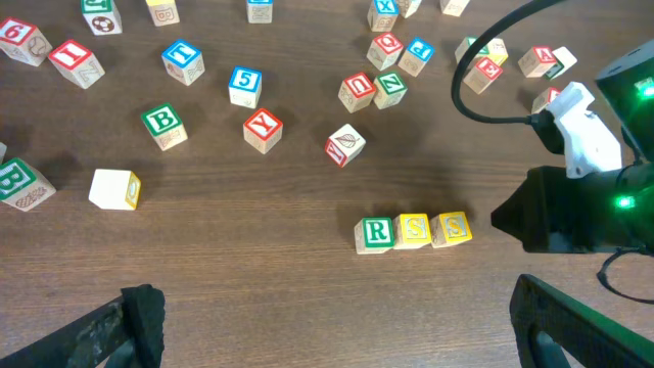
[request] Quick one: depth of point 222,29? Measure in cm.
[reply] 42.3 cm, roughly.
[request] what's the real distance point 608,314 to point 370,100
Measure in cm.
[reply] About 36.5 cm, straight-line.
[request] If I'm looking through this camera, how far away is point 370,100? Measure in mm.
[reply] It's about 409 mm away.
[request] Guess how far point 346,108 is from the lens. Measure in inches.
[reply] Around 16.2 in.
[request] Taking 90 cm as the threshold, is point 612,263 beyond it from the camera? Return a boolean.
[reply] false
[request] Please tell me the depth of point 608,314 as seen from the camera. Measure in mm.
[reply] Somewhere near 370 mm.
